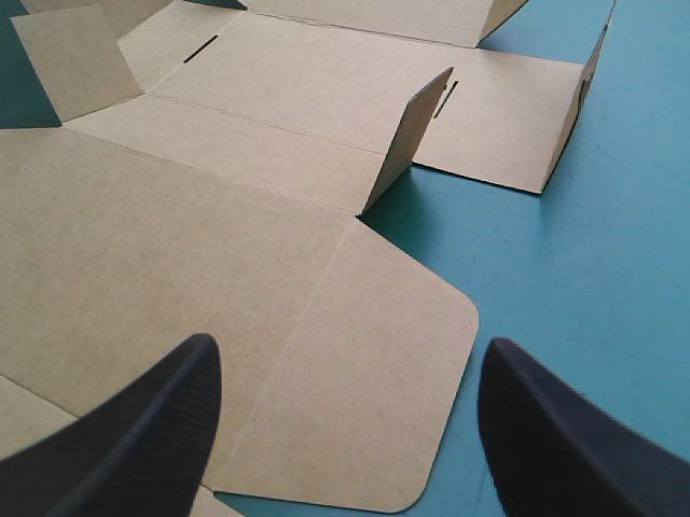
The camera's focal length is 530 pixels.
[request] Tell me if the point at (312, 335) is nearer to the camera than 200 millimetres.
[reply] no
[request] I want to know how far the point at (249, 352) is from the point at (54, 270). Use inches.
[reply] 6.5 inches
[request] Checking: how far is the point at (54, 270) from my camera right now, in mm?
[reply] Approximately 386 millimetres.
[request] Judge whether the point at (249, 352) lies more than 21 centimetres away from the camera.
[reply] yes
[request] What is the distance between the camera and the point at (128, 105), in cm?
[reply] It's roughly 51.9 centimetres from the lens.
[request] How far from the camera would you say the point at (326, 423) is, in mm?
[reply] 299 millimetres from the camera.
